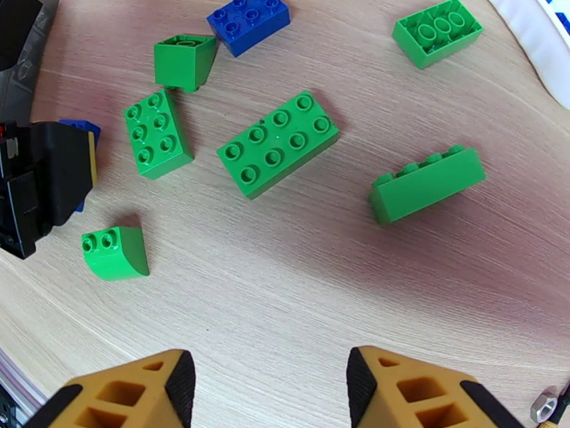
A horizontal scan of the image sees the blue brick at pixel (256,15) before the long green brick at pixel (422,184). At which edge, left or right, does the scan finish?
right
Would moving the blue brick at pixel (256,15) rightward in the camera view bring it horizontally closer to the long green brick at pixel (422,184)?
yes
